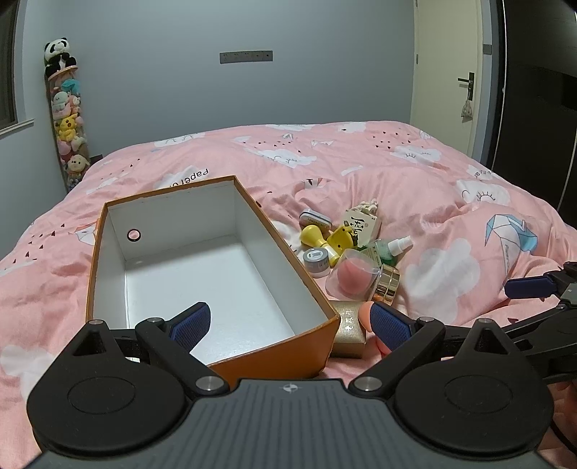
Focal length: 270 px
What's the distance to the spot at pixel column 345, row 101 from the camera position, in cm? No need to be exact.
219 cm

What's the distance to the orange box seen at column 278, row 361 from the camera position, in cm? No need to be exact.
21 cm

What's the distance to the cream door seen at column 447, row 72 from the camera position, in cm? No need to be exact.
178 cm

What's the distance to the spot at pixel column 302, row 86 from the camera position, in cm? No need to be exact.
201 cm

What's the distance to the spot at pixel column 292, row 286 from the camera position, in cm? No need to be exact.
29 cm

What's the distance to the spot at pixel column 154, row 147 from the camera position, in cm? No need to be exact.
110 cm

